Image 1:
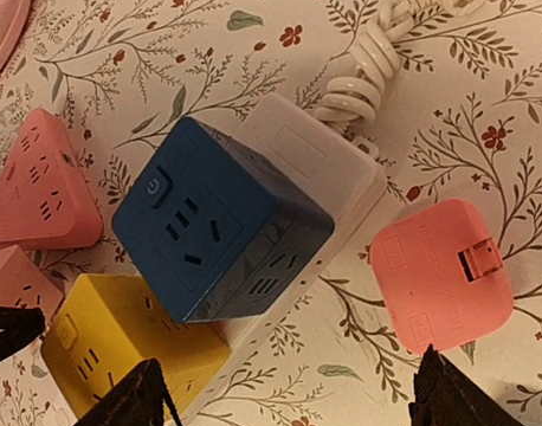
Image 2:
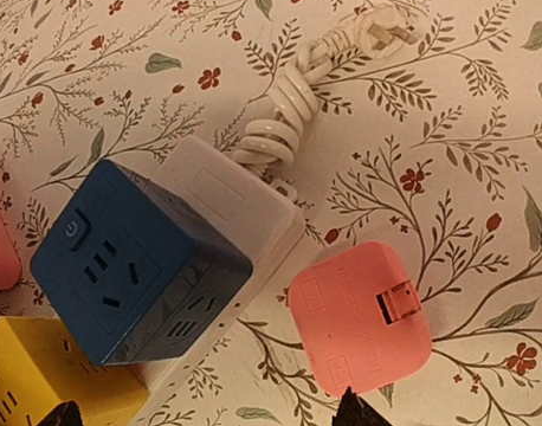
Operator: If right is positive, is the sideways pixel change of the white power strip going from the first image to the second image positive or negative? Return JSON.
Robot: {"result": "negative"}
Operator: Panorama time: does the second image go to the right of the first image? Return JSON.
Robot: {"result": "yes"}
